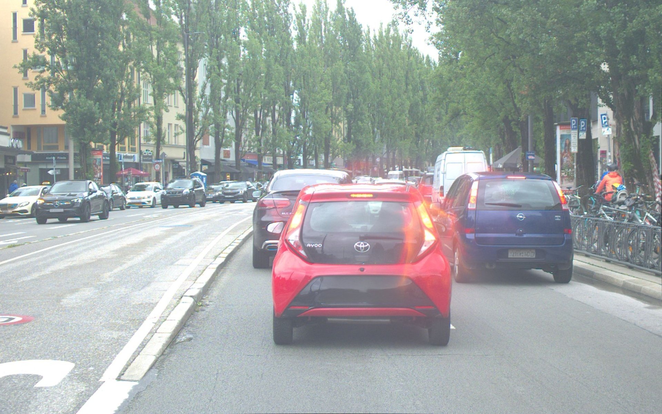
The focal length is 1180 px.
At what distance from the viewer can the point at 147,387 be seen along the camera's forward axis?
865 centimetres

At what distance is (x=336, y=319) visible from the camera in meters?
10.3

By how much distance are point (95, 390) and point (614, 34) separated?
2834 centimetres

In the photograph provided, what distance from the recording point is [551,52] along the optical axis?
36.8 meters

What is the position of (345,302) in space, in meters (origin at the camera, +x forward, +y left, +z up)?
(10.27, -0.15, -0.85)

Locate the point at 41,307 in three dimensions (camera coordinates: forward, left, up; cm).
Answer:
(1341, 326, -118)

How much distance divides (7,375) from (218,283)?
22.6 feet

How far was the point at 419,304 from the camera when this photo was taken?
1020cm

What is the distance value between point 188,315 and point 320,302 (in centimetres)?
265

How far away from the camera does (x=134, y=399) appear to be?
8.16 meters

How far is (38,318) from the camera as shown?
40.4 feet

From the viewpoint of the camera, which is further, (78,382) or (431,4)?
(431,4)

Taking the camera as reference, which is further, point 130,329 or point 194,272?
point 194,272

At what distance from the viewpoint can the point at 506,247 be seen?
53.0 ft

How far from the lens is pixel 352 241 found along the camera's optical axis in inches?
407

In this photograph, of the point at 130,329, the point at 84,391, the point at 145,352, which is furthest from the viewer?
the point at 130,329

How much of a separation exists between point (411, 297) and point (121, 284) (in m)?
6.43

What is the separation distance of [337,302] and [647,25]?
2495 centimetres

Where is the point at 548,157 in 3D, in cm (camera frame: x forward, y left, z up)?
(5662, -1052, 214)

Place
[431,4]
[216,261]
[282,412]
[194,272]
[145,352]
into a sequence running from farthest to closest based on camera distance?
[431,4] > [216,261] > [194,272] > [145,352] > [282,412]

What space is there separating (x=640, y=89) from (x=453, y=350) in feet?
89.9

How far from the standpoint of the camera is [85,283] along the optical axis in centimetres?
1579

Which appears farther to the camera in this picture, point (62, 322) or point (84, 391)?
point (62, 322)
